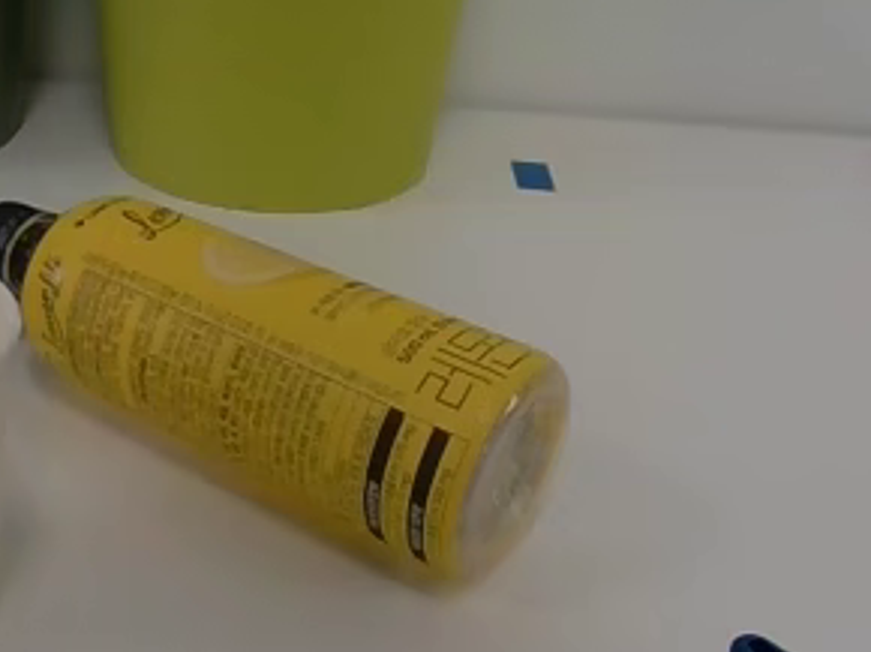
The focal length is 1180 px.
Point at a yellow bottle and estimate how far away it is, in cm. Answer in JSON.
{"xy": [415, 443], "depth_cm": 28.9}
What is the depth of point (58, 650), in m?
0.292
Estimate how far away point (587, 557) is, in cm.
33.8
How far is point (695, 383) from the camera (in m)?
0.428
